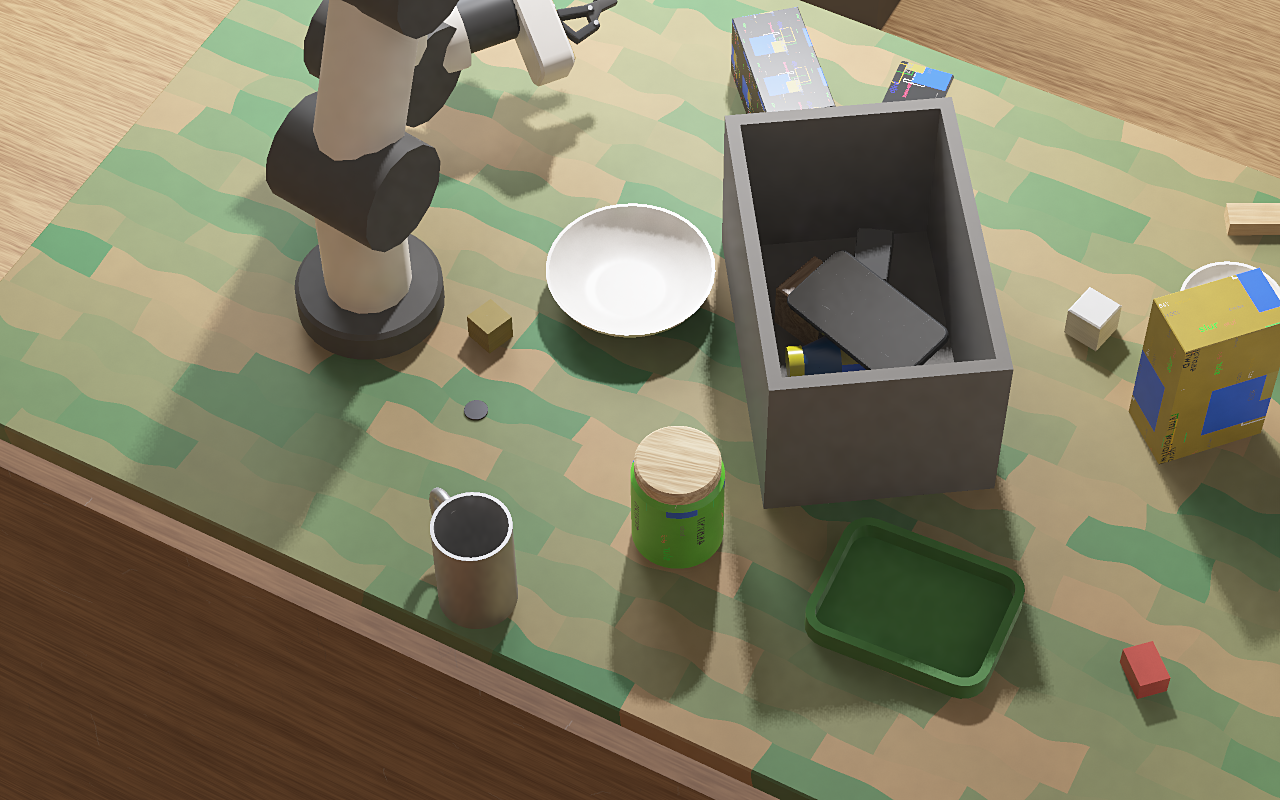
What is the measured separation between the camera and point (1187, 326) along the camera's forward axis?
2.327m

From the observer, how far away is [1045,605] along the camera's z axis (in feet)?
7.730

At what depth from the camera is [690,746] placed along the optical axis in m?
2.285

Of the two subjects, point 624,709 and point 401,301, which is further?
point 401,301

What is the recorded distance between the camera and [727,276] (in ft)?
8.425

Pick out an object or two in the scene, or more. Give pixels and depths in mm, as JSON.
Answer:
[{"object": "block", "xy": [490, 326], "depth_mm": 2501}, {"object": "jar", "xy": [677, 497], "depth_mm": 2294}]

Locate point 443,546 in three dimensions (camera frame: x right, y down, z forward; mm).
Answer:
(-163, 121, 2335)

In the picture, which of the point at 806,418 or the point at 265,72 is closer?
the point at 806,418

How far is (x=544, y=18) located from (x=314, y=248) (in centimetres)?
29.9

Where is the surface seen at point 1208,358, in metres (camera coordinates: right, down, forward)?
(0.469, -0.034, 2.330)

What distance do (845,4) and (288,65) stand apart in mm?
1279

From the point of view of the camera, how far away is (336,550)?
2395mm

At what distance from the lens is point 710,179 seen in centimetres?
263.8

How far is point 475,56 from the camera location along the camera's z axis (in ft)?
8.968

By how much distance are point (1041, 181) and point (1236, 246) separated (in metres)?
0.189

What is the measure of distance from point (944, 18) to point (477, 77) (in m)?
1.308

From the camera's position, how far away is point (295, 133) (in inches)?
93.42

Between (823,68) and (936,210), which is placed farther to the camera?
(823,68)
